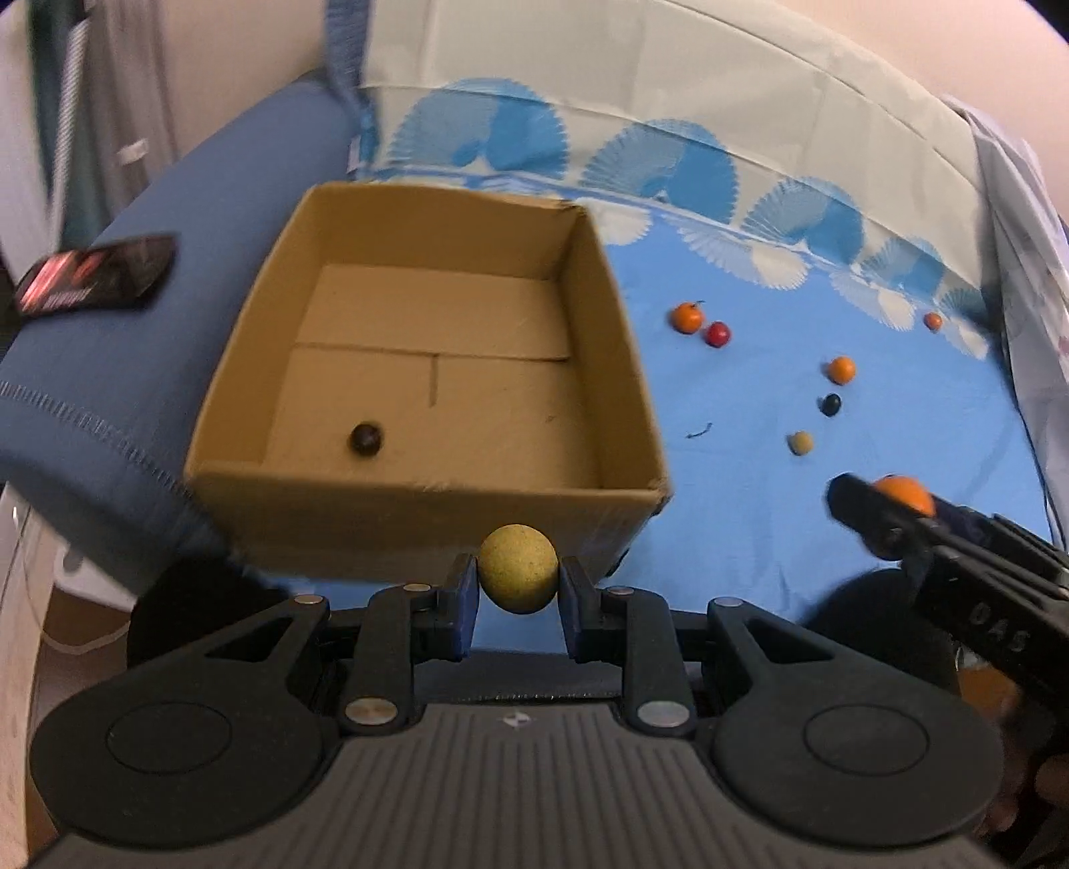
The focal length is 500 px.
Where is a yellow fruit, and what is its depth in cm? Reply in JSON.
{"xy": [518, 556], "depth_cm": 13.4}
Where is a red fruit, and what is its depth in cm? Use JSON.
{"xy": [718, 333], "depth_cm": 54.8}
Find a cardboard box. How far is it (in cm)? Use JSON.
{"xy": [466, 321], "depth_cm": 47.6}
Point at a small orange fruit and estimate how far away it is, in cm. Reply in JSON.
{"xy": [903, 490], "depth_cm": 15.0}
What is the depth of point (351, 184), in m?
0.421
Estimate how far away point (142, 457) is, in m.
0.239
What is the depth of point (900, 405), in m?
0.569
